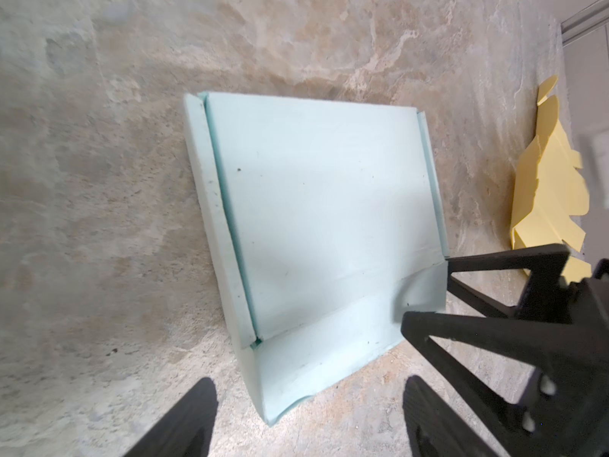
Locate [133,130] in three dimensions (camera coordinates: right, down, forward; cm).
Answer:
(-8.5, -4.5, 13.2)

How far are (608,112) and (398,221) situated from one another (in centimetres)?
65.3

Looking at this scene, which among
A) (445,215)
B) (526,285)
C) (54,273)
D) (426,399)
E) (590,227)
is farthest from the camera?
(590,227)

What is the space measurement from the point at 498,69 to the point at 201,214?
1.383 ft

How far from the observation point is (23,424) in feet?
0.33

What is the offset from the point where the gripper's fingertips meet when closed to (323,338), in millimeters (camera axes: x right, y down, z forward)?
(9, -3, 36)

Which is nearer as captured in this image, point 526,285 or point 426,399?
point 426,399

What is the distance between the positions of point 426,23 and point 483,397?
31.5 centimetres

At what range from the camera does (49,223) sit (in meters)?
0.11

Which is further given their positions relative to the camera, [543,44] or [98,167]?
[543,44]

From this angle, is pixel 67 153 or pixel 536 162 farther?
pixel 536 162

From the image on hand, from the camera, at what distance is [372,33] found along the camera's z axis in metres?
0.23

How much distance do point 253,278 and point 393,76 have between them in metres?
0.22

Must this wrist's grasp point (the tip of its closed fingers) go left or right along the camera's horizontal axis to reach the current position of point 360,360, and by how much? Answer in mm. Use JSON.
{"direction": "right", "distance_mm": 31}

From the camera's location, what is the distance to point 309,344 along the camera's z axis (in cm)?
12.3

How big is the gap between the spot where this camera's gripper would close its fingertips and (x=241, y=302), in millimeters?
42

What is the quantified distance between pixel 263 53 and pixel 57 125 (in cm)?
11.8

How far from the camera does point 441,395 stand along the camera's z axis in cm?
22.8

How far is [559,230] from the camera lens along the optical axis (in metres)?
0.40

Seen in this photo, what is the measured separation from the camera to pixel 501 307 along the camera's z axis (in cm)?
17.8

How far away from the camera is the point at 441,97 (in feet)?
0.90

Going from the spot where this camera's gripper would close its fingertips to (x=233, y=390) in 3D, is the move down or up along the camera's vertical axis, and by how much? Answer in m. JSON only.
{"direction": "down", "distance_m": 0.030}

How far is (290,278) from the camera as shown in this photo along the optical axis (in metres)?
0.12

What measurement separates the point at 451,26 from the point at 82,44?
1.123 ft

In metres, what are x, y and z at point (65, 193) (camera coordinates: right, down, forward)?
(-0.106, -0.014, 0.116)

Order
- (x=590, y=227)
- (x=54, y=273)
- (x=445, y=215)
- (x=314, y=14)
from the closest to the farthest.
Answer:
(x=54, y=273), (x=314, y=14), (x=445, y=215), (x=590, y=227)

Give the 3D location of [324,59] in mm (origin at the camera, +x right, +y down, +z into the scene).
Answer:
(15, -118, 198)
